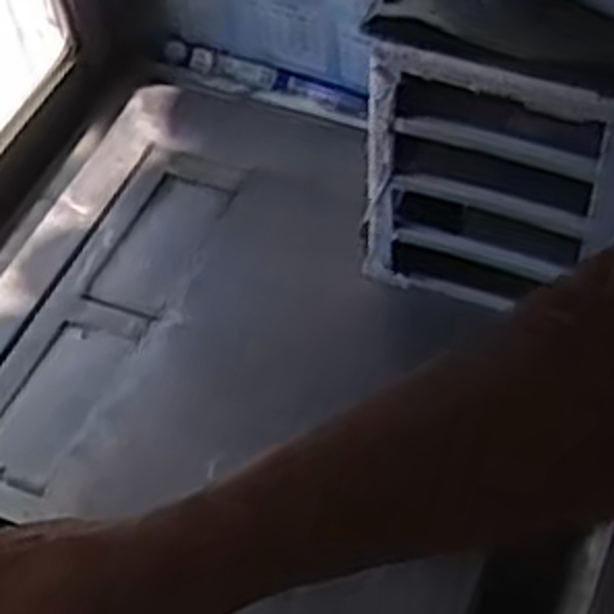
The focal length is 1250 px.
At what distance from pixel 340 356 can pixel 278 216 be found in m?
0.158

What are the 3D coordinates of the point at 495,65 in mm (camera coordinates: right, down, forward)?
(129, -166, 841)

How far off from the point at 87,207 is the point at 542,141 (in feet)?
1.417

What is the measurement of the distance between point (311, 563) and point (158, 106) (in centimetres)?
79.1

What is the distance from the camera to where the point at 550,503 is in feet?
1.471

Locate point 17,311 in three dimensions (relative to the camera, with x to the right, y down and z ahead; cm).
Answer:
(-23.8, 0.3, 104.7)

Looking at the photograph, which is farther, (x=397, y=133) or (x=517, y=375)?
(x=397, y=133)

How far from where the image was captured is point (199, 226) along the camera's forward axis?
1.109 meters

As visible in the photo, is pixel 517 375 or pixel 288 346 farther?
pixel 288 346

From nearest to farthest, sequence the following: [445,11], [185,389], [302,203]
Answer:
[445,11] < [185,389] < [302,203]

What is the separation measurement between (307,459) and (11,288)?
0.669 m

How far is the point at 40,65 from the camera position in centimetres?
125.3

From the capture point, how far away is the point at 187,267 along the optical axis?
106.0cm

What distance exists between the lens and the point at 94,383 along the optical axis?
1.004 meters

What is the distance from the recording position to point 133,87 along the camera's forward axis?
1.215m

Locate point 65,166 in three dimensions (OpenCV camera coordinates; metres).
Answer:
(-0.235, -0.137, 1.221)

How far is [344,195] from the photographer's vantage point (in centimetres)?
113.5

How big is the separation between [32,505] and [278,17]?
47.7 centimetres

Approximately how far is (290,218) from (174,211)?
0.337 feet

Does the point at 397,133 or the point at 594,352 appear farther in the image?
the point at 397,133

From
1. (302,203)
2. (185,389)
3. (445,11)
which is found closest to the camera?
(445,11)

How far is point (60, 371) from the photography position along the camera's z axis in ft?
3.303

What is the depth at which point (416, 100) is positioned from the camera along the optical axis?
87.1cm
